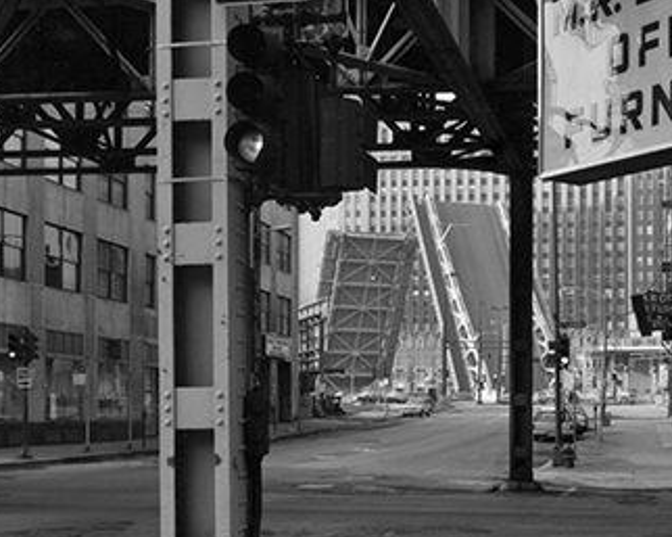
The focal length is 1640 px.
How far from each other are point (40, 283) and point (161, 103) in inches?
1863

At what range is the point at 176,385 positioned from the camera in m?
10.4

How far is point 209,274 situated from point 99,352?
53.1 m

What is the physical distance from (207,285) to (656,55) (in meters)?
3.71

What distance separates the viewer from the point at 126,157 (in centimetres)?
3548

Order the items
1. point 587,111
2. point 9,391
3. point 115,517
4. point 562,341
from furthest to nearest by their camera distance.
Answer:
point 9,391 > point 562,341 > point 115,517 > point 587,111

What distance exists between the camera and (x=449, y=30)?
21342mm

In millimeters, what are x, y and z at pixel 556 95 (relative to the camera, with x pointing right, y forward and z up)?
(1762, 13006, 1387)

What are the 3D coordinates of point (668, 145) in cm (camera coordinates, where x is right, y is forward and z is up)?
(234, 1135, 86)

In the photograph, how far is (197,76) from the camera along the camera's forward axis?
34.7 feet

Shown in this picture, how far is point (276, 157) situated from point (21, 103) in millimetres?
19944

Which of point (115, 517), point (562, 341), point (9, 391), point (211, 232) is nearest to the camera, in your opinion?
point (211, 232)

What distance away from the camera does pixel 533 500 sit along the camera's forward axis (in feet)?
94.5

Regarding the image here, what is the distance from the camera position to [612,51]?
12.2 meters

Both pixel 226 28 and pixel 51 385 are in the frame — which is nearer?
pixel 226 28

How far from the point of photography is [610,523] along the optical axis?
23118 mm

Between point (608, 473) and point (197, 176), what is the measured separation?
29.7 metres

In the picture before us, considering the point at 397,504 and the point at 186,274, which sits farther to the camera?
the point at 397,504

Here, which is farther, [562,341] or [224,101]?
[562,341]

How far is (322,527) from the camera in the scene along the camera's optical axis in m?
22.3

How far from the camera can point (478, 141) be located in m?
33.7

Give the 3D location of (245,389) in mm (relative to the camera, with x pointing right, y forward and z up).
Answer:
(-572, 10556, -766)

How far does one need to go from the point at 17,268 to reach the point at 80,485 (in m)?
24.1
